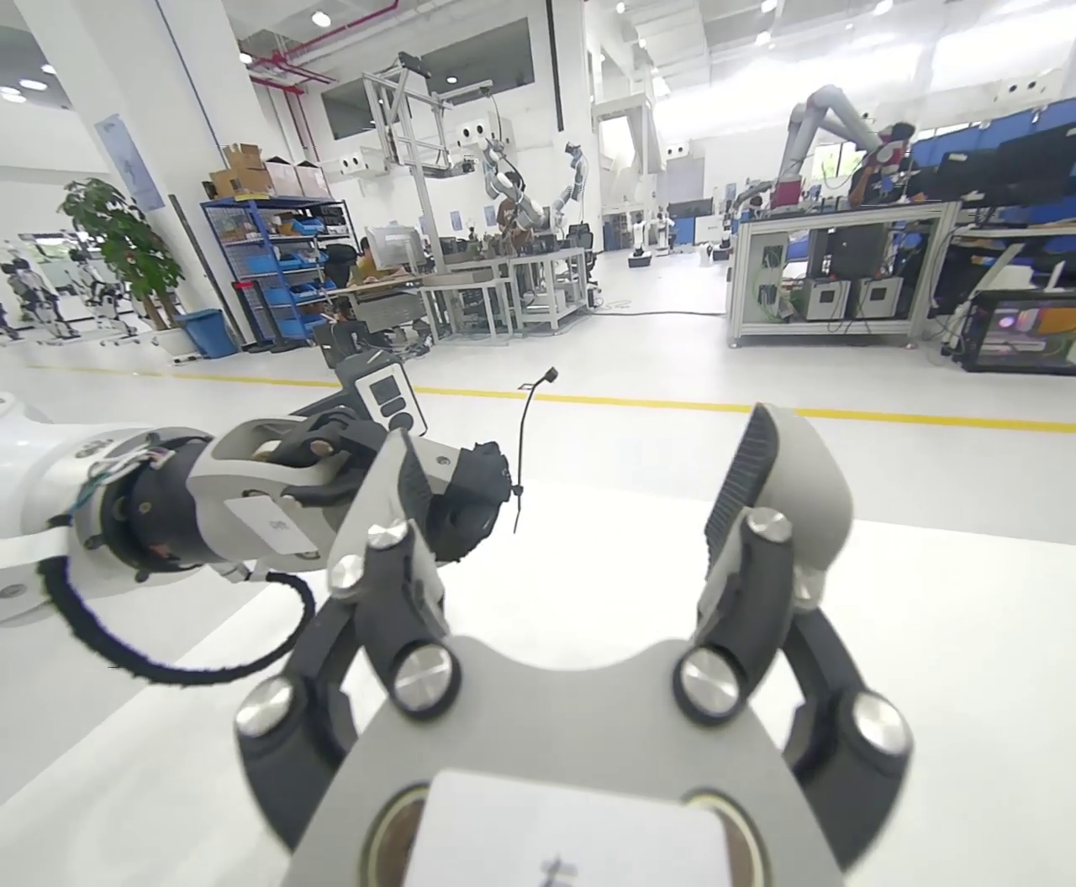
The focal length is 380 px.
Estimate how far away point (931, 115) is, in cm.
419.3
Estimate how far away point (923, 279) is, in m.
2.483
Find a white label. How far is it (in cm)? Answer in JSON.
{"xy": [259, 512], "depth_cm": 15.1}
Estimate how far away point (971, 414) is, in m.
1.808
